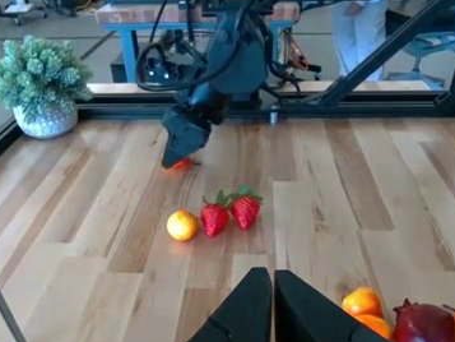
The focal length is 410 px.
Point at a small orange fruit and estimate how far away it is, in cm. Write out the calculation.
Pixel: (361, 303)
Endpoints: (343, 300), (380, 302)
Size in the image = √((380 - 343)² + (302 - 300)²) = 37 px
Real size ≈ 3.0 cm
Depth = focal length · real size / size in the image = 410 · 3.0 / 37 = 33.2 cm
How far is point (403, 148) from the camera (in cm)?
60.5
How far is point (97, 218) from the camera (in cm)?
48.9
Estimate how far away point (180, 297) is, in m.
0.385
